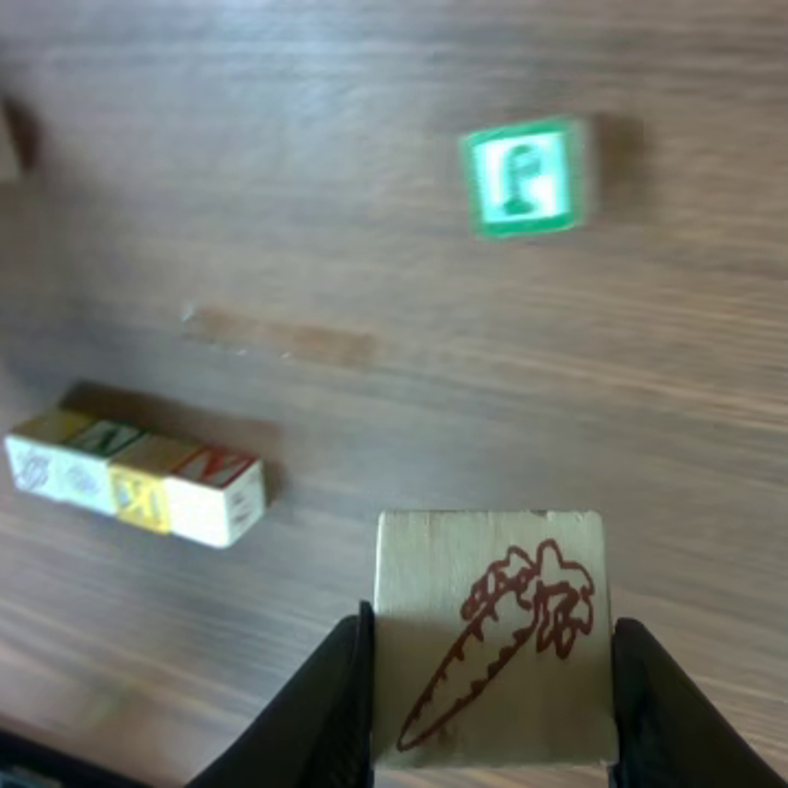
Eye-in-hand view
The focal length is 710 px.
Prompt: Let's figure out how wide the green-faced cube located at column 526, row 174 is. No need to be exact.
Response: ~3 cm

Prompt: Looking at this photo, what's the depth of the green-faced cube located at column 526, row 174? No need to be exact.
Response: ~20 cm

